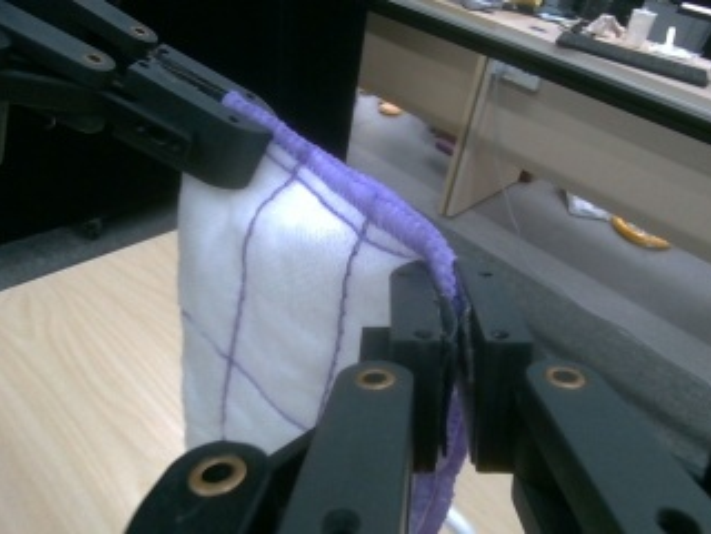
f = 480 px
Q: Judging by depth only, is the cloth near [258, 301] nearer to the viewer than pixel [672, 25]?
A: Yep.
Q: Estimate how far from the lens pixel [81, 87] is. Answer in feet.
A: 0.4 ft.
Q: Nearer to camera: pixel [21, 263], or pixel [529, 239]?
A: Pixel [21, 263].
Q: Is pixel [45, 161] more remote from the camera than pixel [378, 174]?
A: Nope.
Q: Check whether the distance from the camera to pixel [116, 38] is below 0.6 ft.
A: Yep.
